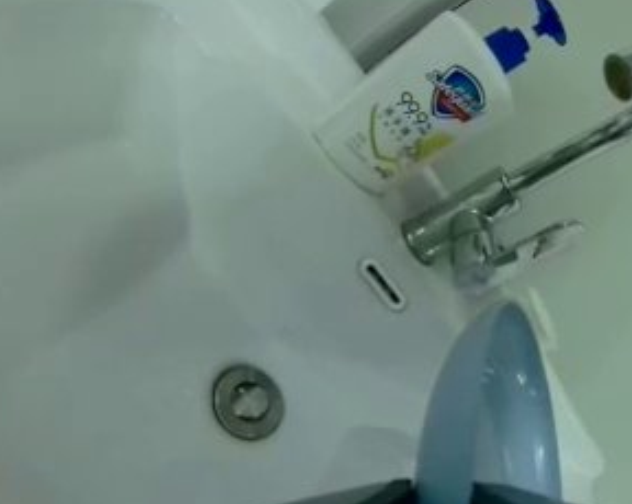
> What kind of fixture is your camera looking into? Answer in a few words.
A white sink basin
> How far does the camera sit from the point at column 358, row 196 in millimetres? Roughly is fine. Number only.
280
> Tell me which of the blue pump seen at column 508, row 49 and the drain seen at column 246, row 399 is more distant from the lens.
drain
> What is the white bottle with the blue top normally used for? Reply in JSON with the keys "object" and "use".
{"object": "white pump bottle", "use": "dispensing liquid soap for washing hands"}
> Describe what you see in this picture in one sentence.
A white sink basin with a round metal drain is seen at a tilt, with a chrome faucet and a white pump bottle at its edge and a shiny, curved blue-grey object in the lower right.
